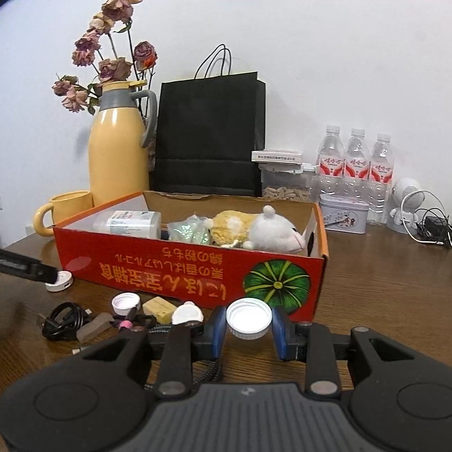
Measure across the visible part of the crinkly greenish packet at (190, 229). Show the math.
True span ≈ 5.5 cm
Opposite edges: (167, 229), (209, 230)
Apparent span = √((209 - 167)² + (230 - 229)²) = 42 px
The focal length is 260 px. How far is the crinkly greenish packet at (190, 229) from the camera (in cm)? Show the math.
Depth = focal length · true span / apparent span = 260 · 5.5 / 42 = 34.0 cm
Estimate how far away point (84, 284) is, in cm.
27.4
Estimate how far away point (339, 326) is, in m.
0.234
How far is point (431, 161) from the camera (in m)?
0.521
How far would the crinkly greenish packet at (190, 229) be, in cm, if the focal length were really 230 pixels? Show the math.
Depth = focal length · true span / apparent span = 230 · 5.5 / 42 = 30.1 cm
